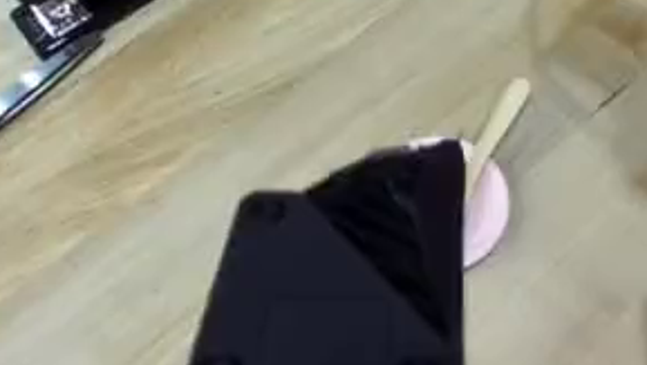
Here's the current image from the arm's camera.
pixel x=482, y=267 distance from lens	17.4 in
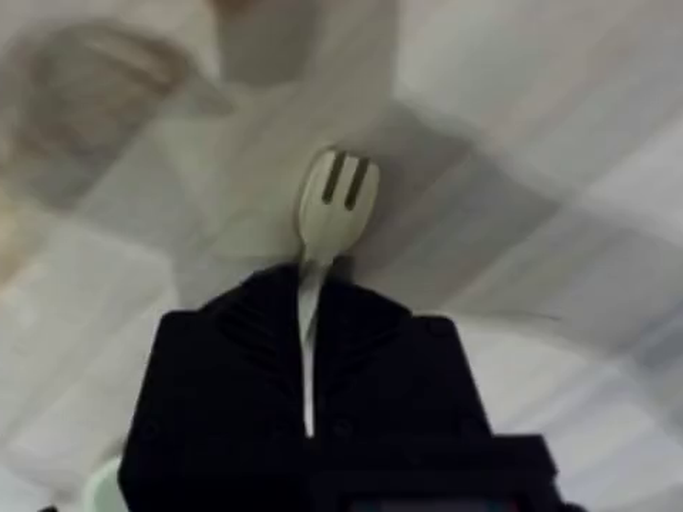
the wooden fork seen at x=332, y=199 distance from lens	8.0 in
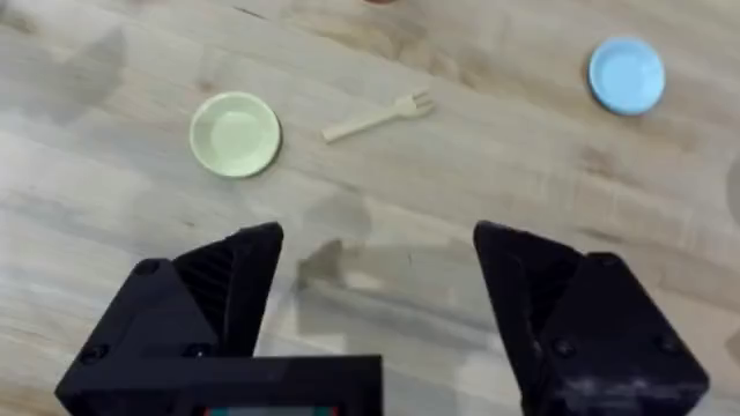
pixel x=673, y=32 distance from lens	17.6 in
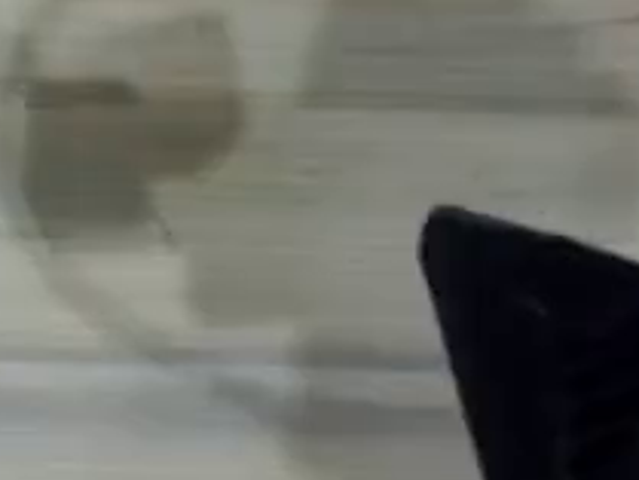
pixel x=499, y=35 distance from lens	14.3 in
